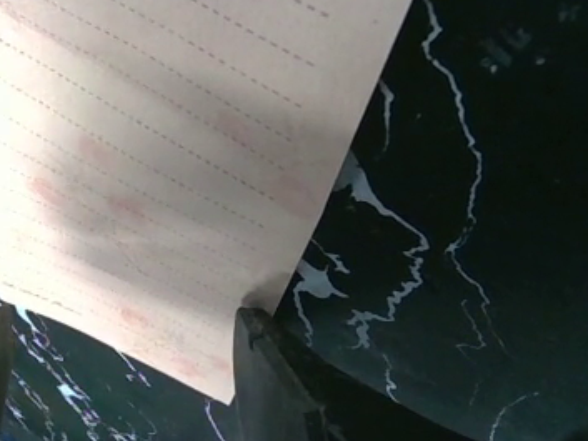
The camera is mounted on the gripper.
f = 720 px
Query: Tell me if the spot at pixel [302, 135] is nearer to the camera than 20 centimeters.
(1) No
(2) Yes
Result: (2) Yes
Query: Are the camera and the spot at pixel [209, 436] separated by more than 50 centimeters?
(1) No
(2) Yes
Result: (1) No
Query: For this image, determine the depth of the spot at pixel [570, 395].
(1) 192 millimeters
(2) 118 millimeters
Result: (2) 118 millimeters
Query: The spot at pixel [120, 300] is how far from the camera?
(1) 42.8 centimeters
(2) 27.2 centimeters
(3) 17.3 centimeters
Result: (3) 17.3 centimeters
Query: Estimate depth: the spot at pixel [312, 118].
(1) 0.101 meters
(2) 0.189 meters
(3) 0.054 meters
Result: (1) 0.101 meters
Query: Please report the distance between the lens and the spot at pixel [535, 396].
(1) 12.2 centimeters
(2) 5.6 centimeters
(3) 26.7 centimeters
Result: (1) 12.2 centimeters
